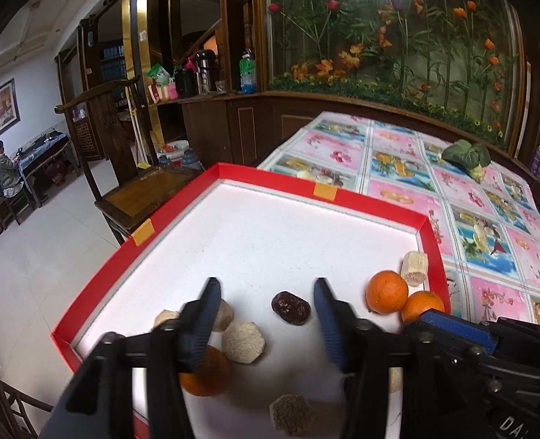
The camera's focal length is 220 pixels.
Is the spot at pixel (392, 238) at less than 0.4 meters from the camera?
Yes

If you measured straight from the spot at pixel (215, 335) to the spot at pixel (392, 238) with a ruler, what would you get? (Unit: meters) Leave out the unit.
0.193

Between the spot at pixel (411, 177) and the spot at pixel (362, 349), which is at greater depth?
spot at pixel (411, 177)

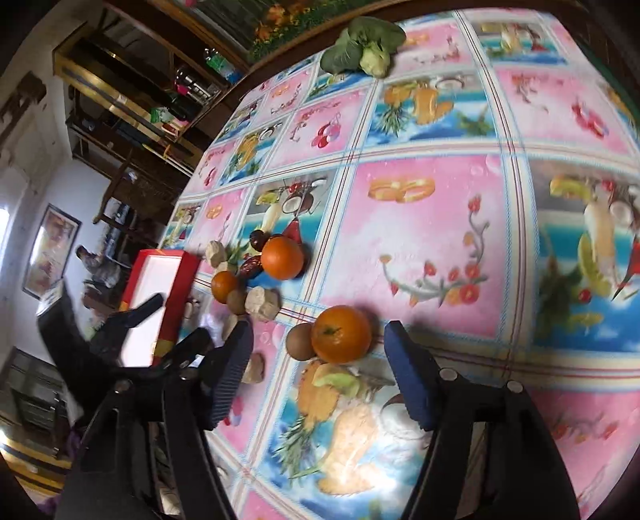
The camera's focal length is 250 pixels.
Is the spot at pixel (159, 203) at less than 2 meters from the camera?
Yes

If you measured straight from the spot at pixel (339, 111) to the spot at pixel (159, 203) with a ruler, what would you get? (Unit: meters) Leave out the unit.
1.230

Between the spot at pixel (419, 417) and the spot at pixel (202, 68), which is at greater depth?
spot at pixel (202, 68)

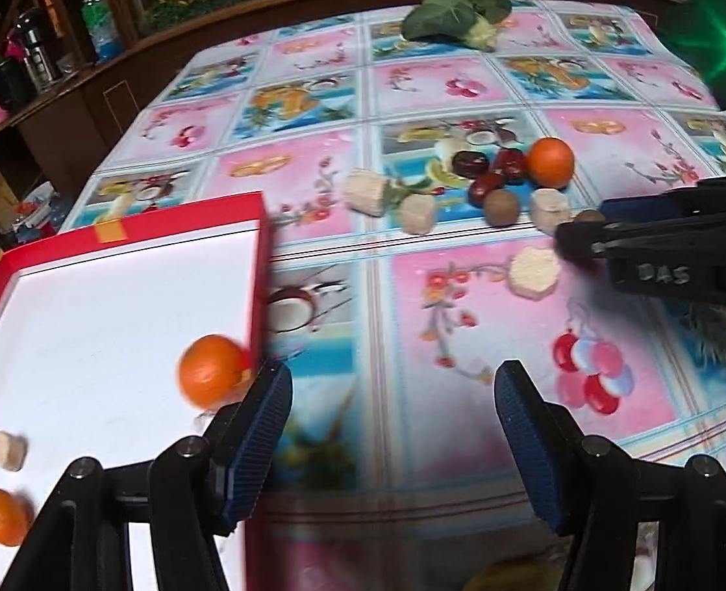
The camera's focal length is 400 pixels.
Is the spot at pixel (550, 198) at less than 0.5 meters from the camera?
Yes

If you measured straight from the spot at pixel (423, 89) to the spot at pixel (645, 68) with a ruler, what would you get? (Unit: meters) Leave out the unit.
0.305

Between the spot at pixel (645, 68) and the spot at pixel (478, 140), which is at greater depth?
spot at pixel (645, 68)

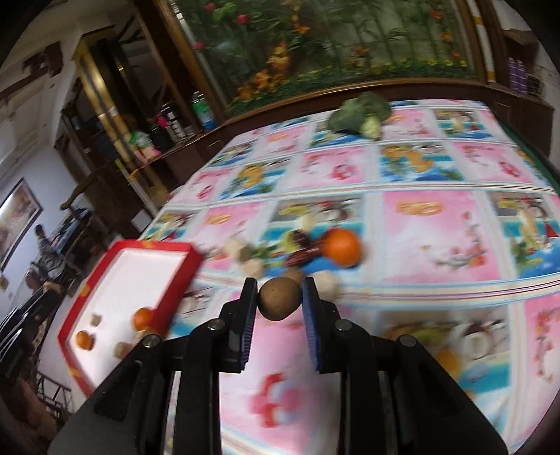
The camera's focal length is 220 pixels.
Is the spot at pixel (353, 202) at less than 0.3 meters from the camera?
Yes

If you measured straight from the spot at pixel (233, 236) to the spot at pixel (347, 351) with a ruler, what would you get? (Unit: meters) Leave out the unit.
0.244

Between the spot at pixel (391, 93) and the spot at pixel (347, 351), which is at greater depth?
spot at pixel (391, 93)

